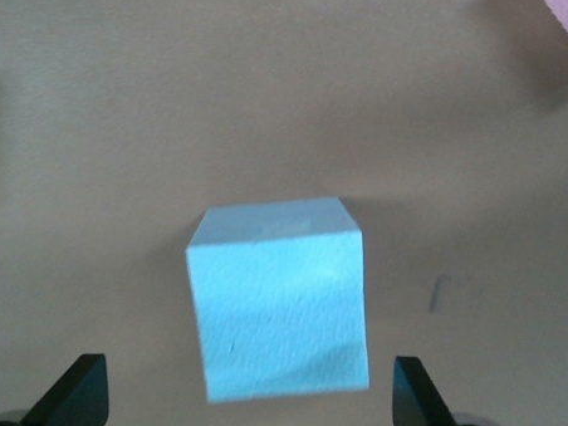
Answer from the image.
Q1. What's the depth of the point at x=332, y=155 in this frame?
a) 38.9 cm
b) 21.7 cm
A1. b

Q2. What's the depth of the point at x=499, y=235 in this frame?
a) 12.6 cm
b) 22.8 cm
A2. b

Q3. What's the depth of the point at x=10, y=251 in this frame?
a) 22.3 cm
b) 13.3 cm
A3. a

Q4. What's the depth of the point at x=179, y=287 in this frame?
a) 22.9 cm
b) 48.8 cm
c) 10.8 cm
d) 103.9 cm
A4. a

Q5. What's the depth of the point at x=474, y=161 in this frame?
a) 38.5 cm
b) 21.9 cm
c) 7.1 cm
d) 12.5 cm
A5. b

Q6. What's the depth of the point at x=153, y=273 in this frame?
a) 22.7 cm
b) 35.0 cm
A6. a

